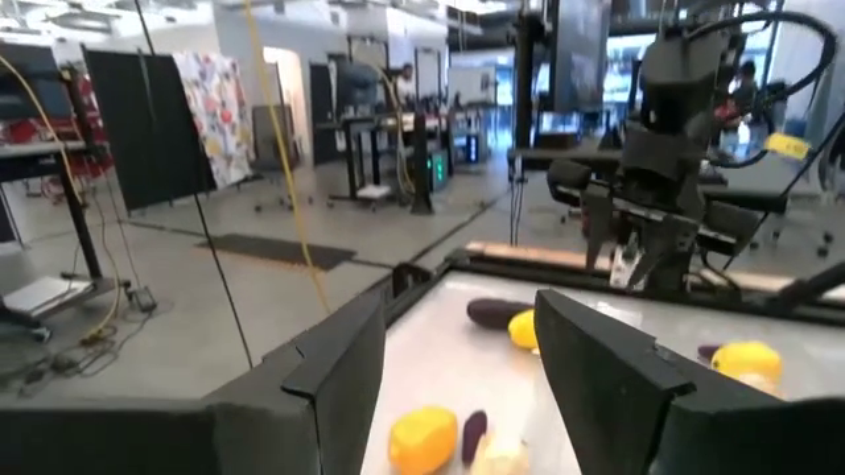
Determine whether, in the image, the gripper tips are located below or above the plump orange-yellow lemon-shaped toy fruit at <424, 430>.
Above.

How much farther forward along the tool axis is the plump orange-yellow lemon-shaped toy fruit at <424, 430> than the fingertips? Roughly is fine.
0.19 metres.

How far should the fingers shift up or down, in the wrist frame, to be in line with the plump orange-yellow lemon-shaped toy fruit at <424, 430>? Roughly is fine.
Down: 0.22 metres.

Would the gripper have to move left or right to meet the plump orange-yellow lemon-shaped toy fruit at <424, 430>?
Left.

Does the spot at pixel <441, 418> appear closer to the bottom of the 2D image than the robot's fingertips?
Yes.

